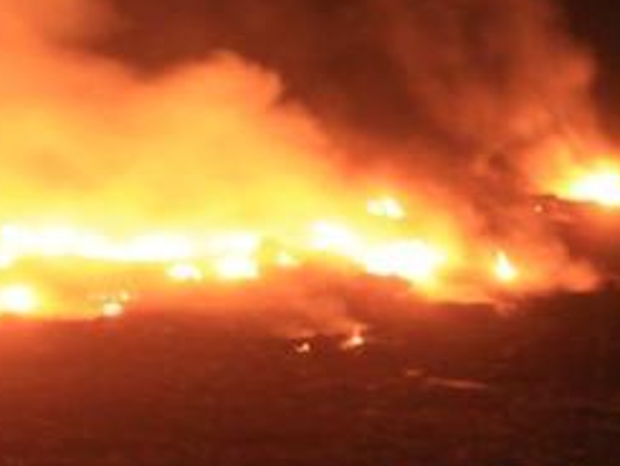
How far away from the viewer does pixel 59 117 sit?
14420mm

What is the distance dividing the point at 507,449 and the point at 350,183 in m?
8.71

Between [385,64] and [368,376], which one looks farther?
[385,64]

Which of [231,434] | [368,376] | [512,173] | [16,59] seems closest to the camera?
[231,434]

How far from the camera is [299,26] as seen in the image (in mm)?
30854

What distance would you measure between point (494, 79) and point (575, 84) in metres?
1.44

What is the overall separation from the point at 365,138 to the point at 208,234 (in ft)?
33.5

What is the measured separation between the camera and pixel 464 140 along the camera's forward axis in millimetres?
24757

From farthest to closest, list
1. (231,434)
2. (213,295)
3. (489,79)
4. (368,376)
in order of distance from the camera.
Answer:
(489,79), (213,295), (368,376), (231,434)

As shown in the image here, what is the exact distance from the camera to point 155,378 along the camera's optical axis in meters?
9.03

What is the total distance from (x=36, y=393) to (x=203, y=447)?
128 centimetres

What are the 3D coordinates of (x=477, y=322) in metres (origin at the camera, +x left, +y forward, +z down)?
(-1.26, 11.64, 0.68)

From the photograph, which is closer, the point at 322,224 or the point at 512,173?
the point at 322,224

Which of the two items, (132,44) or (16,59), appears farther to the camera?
(132,44)

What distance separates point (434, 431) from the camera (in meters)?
8.25

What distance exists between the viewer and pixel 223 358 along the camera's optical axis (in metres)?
9.73

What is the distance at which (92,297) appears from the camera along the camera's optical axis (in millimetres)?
11284

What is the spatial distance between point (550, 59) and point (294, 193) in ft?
46.2

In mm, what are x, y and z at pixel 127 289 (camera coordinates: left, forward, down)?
(1406, 11702, 438)

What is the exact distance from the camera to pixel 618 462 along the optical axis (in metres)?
7.88

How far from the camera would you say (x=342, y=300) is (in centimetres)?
1203

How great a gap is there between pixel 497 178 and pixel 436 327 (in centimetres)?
1022

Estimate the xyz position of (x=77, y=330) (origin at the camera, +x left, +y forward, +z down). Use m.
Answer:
(1.56, 10.13, 0.65)
